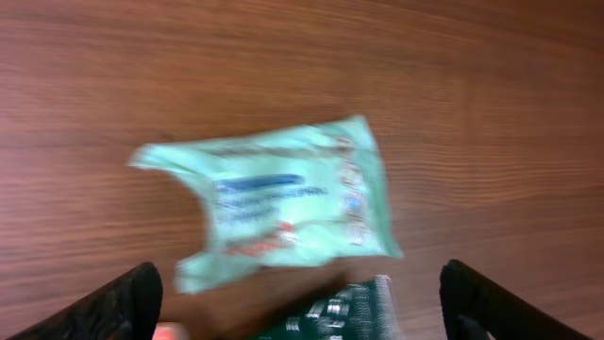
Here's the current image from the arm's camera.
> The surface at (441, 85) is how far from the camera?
about 22.9 cm
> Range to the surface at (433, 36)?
about 23.1 cm
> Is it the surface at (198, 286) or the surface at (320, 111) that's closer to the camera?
the surface at (198, 286)
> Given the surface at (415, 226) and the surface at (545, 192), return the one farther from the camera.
the surface at (545, 192)
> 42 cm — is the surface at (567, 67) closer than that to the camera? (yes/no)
yes
